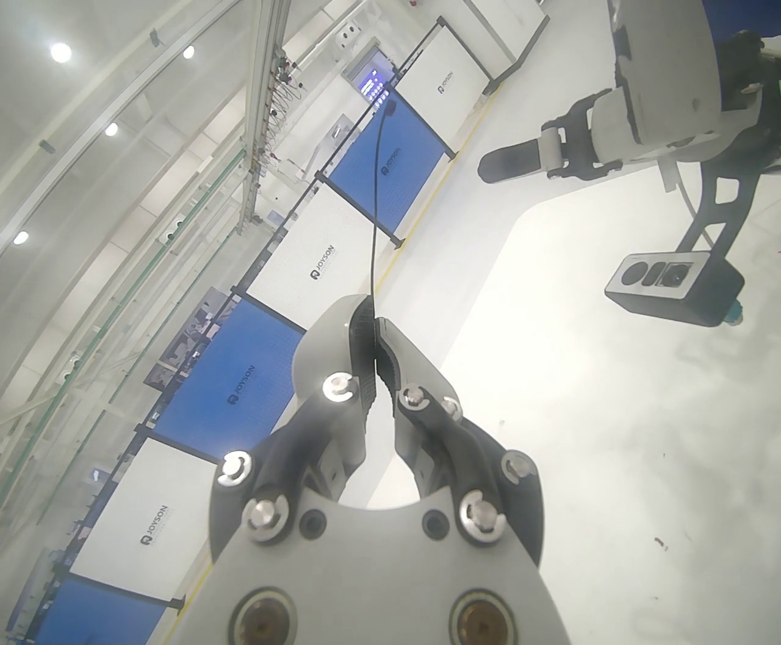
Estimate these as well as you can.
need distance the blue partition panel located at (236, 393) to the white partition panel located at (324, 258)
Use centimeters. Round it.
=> That's roughly 162 centimetres.
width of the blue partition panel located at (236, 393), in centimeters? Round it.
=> 94 centimetres wide.
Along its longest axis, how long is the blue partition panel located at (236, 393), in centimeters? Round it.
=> 141 centimetres.
